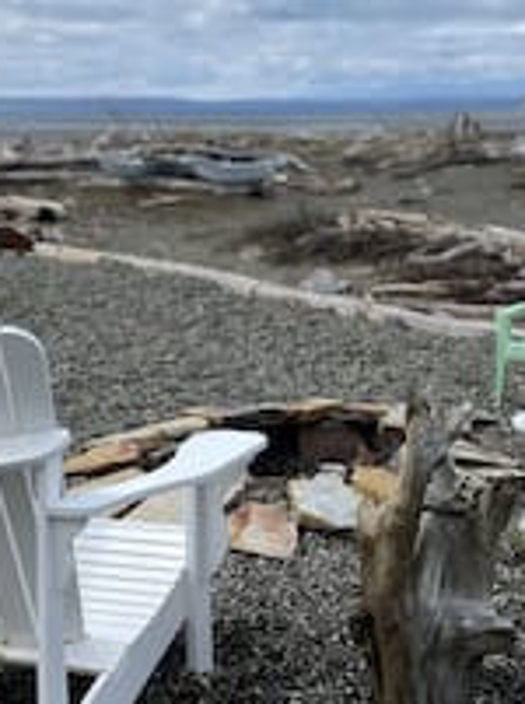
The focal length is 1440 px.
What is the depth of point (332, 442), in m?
5.539
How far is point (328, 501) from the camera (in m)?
4.672
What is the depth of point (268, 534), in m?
4.484
